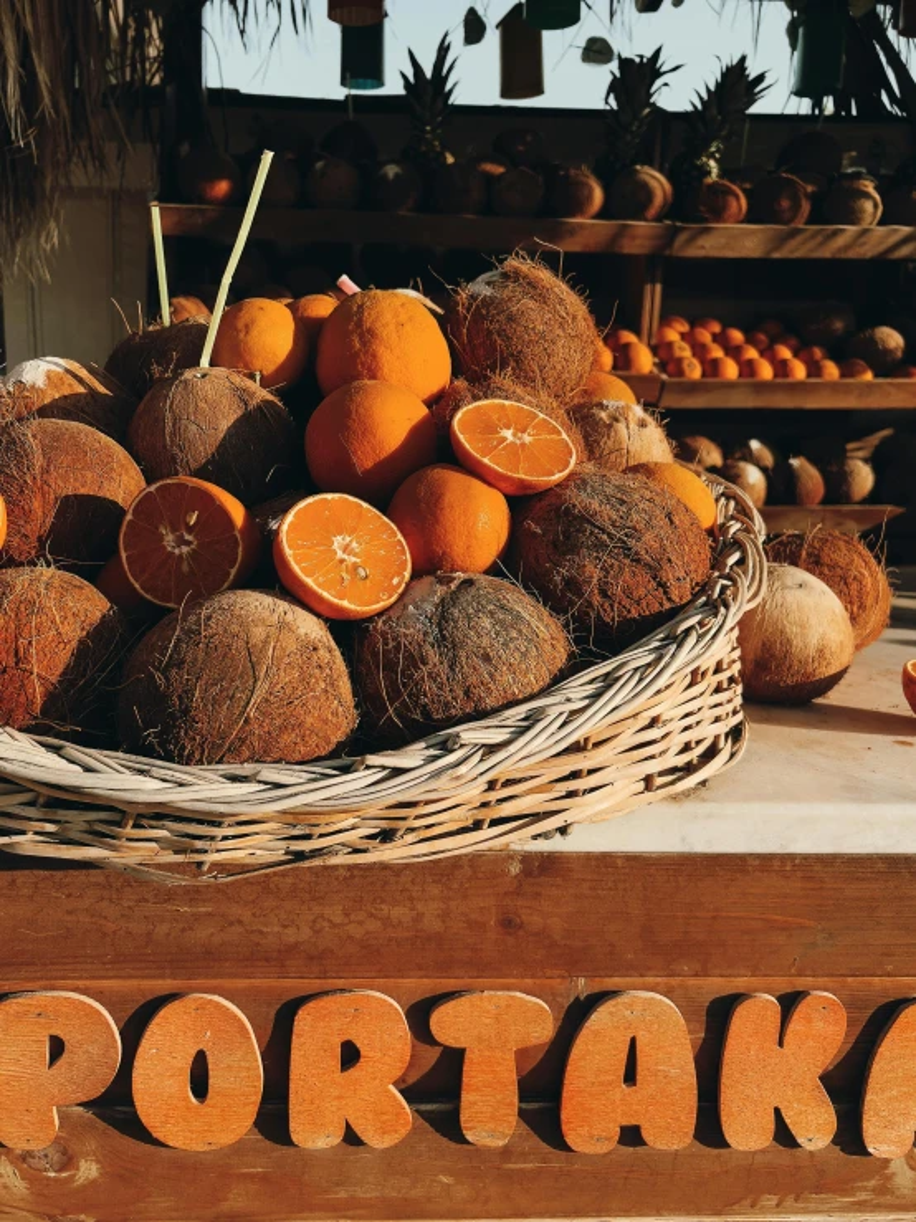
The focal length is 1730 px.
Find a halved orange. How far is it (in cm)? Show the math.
Location: (187, 541)
Edges: (118, 548), (260, 533)
Size in the image = √((260 - 118)² + (548 - 533)²) = 143 px
Real size ≈ 8.4 cm
Distance = focal length × real size / size in the image = 1730 × 8.4 / 143 = 101.6 cm
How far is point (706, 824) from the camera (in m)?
0.97
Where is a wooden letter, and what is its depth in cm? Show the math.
Location: (648, 1087)
Edges: (602, 1153), (652, 992)
Size in the image = √((652 - 602)² + (1153 - 992)²) = 169 px
Real size ≈ 9.2 cm
Distance = focal length × real size / size in the image = 1730 × 9.2 / 169 = 94.2 cm
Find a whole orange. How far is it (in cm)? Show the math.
Location: (384, 344)
Edges: (321, 334), (450, 358)
Size in the image = √((450 - 321)² + (358 - 334)²) = 131 px
Real size ≈ 8.4 cm
Distance = focal length × real size / size in the image = 1730 × 8.4 / 131 = 110.9 cm
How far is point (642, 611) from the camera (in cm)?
101.1
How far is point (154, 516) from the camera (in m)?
1.01
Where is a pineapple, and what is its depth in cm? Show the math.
Location: (630, 141)
Edges: (632, 219), (635, 57)
Size in the image = √((635 - 632)² + (219 - 57)²) = 162 px
Real size ≈ 22.8 cm
Distance = focal length × real size / size in the image = 1730 × 22.8 / 162 = 243.5 cm
